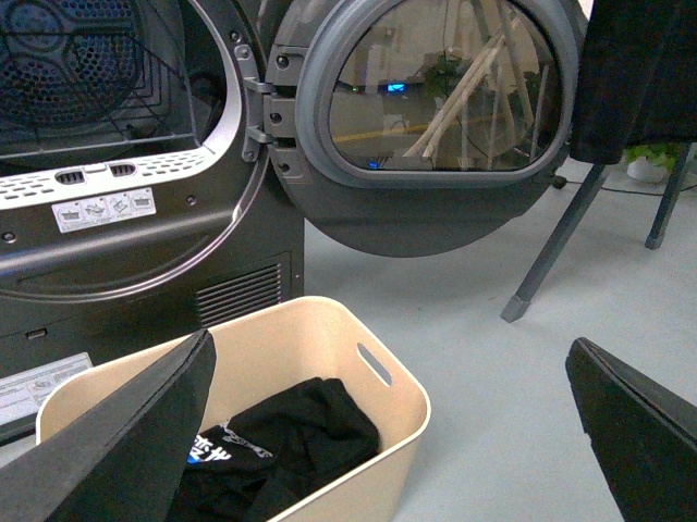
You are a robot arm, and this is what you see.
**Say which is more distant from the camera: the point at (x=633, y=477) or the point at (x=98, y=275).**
The point at (x=98, y=275)

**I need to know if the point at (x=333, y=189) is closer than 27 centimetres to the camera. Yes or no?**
No

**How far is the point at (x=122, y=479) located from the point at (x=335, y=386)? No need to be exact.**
55 centimetres

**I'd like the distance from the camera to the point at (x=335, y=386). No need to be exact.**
60 centimetres

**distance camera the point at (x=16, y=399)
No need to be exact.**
59 centimetres

